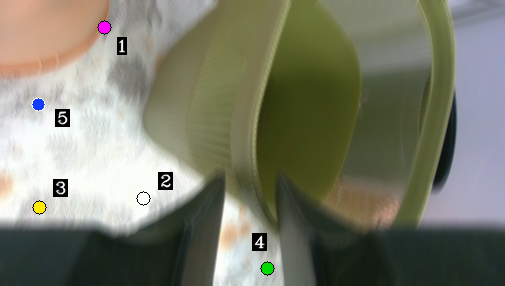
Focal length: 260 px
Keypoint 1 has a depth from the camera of 0.333 meters.
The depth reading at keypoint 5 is 0.294 meters.
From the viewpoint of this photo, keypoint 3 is 0.300 meters away.
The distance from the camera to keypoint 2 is 0.378 meters.
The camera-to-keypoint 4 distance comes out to 0.552 meters.
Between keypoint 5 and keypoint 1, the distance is 0.127 meters.
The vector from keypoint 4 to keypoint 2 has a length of 0.321 meters.
